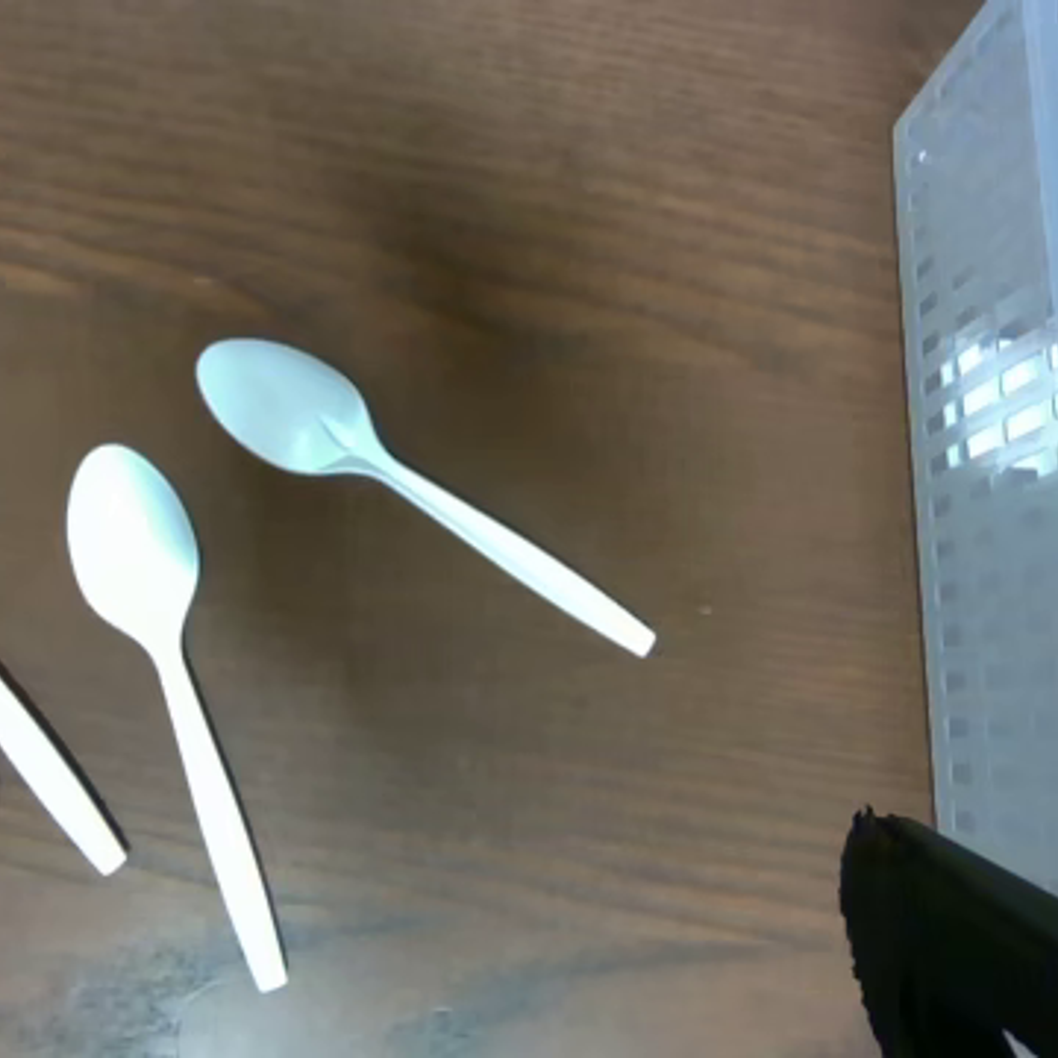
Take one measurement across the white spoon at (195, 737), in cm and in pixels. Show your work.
Actual size ~ 16.9 cm
Edges: (99, 447), (278, 985)
Size in the image = sqrt((278 - 99)**2 + (985 - 447)**2) = 567 px
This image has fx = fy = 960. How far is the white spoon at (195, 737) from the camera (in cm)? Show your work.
Depth = focal length * actual size / size in the image = 960 * 16.9 / 567 = 28.6 cm
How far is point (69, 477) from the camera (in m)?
0.298
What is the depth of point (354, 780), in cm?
28.4
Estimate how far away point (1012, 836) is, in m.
0.240
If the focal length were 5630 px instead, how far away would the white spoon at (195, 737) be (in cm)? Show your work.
Depth = focal length * actual size / size in the image = 5630 * 16.9 / 567 = 167.8 cm
